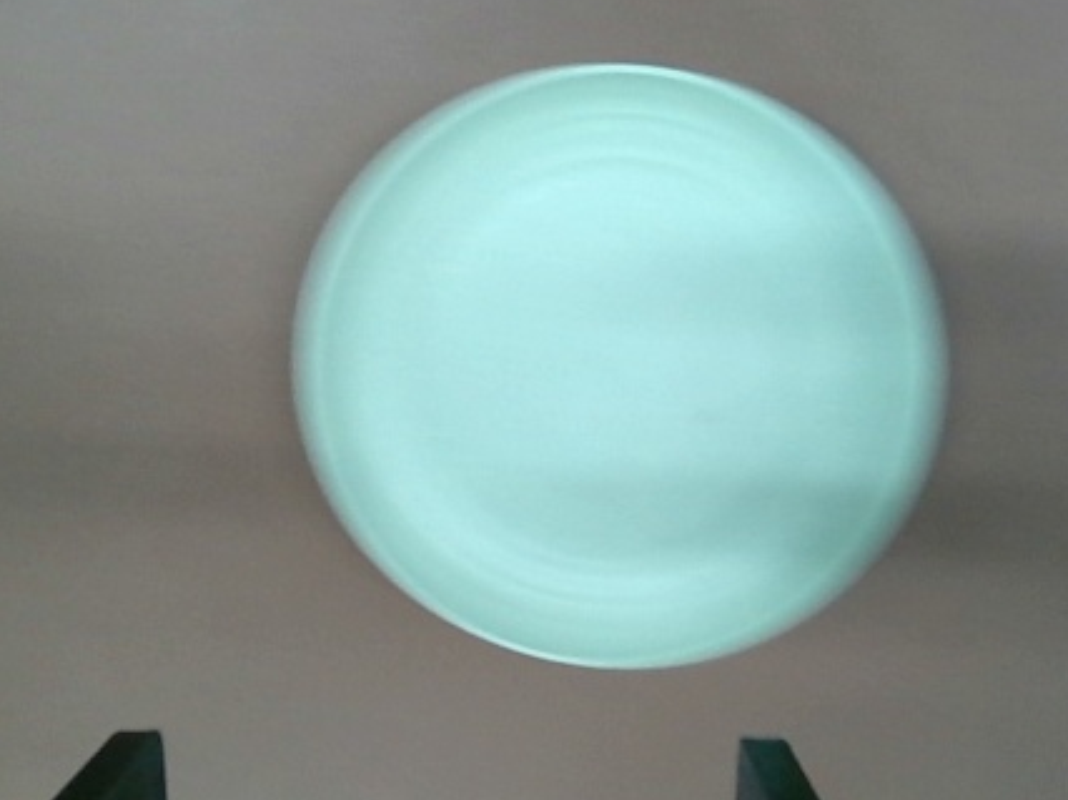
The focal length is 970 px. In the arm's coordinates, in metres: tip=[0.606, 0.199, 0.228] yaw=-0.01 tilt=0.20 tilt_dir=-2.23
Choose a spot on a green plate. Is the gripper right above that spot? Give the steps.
Green plate: at (620, 364)
Spot straight below the gripper: (561, 404)
Offset right in the picture ≈ 0.023 m
Offset up in the picture ≈ 0.016 m
Picture right, in the arm's axes = (cos(yaw), sin(yaw)) = (cos(-0.01), sin(-0.01)) = (1.000, -0.010)
Picture up, in the arm's axes = (-sin(yaw), cos(yaw)) = (0.010, 1.000)
Move = offset right × picture right + offset up × picture up = 0.023 × (1.000, -0.010) + 0.016 × (0.010, 1.000) = (0.023, 0.016) m
New position = tip + move = (0.606, 0.199) + (0.023, 0.016) = (0.629, 0.215) m
Length of the move = √(0.023² + 0.016²) = 0.028 m
Lined up (within 0.02 m)? 0.028 ≥ 0.02, so no
